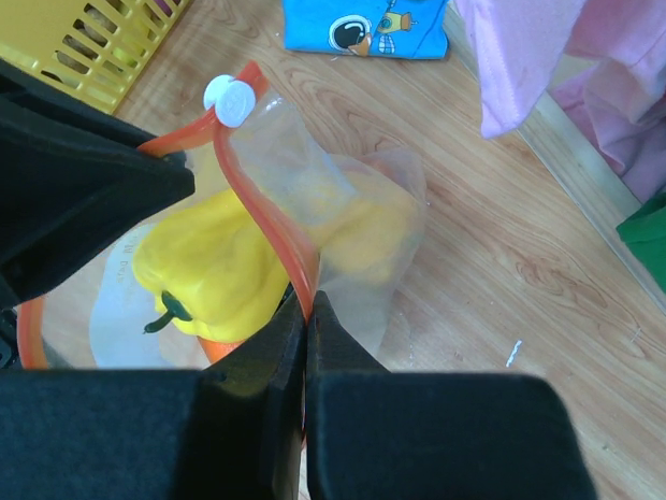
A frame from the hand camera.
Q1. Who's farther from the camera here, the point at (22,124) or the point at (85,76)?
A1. point at (85,76)

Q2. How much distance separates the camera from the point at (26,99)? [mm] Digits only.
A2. 125

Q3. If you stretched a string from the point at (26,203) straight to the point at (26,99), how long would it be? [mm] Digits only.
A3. 32

